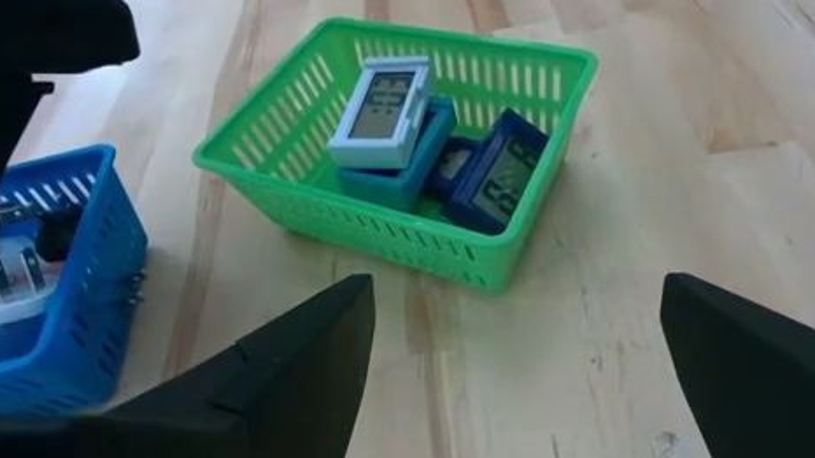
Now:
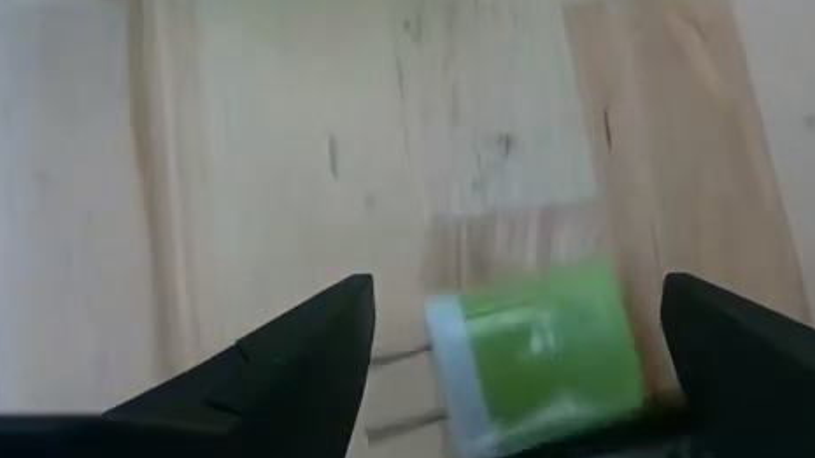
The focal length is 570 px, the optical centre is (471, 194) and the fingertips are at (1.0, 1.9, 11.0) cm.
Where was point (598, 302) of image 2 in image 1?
out of view
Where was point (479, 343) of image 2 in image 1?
out of view
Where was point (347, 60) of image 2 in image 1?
[558, 386]
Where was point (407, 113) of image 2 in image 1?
[600, 420]
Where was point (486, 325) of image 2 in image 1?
out of view
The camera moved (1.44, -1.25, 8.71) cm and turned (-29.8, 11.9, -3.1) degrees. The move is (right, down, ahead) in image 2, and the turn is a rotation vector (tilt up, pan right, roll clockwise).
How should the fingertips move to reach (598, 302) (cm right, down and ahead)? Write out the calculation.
In image 1: out of view, so can't triangulate
Estimated depth ~ 9.9 cm
Right of the camera = (x - centre x) * depth / focal length = (598 - 471) * 9.9 / 570 = 2.2 cm
Down from the camera = (y - centre y) * depth / focal length = (302 - 194) * 9.9 / 570 = 1.9 cm
Offset = (right, down, depth) - fingertips = (2.2, 1.9, 9.9) - (1.0, 1.9, 11.0) = (1.2, 0.0, -1.1) cm
Is that point where the fingertips would close? yes
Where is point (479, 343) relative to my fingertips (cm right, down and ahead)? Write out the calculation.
In image 1: out of view, so can't triangulate
Estimated depth ~ 9.4 cm
Right of the camera = (x - centre x) * depth / focal length = (479 - 471) * 9.4 / 570 = 0.1 cm
Down from the camera = (y - centre y) * depth / focal length = (343 - 194) * 9.4 / 570 = 2.5 cm
Offset = (right, down, depth) - fingertips = (0.1, 2.5, 9.4) - (1.0, 1.9, 11.0) = (-0.9, 0.6, -1.6) cm
Is that point where the fingertips would close? yes
